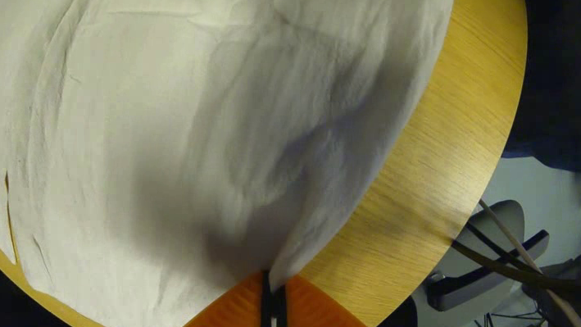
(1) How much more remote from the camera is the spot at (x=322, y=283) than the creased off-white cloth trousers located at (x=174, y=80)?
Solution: Approximately 0.026 meters.
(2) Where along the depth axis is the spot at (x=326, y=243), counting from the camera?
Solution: Around 0.120 meters.
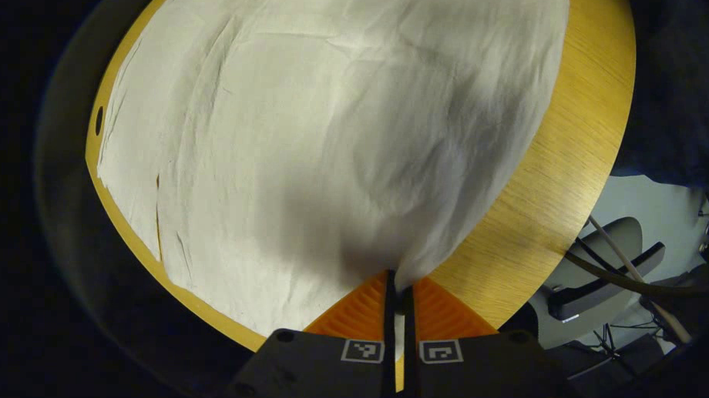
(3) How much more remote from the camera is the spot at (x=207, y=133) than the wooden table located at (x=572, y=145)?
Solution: Approximately 0.047 meters.
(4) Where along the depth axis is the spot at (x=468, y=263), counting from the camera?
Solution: Around 0.118 meters.
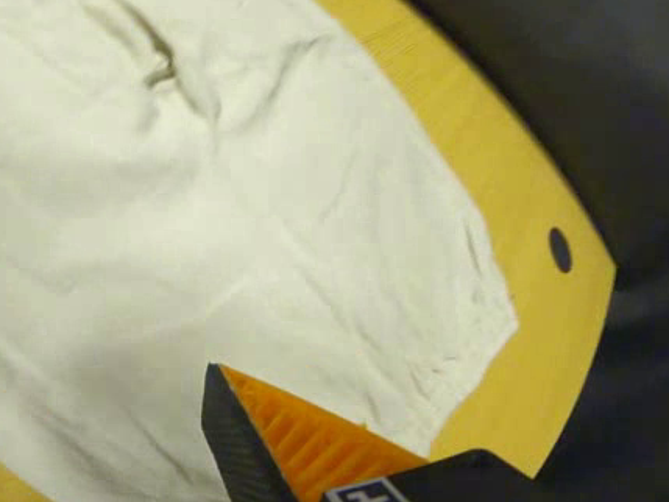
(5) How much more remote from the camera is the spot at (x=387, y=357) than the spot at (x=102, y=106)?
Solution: Approximately 0.059 meters.
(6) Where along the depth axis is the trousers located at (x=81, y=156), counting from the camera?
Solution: Around 0.243 meters.
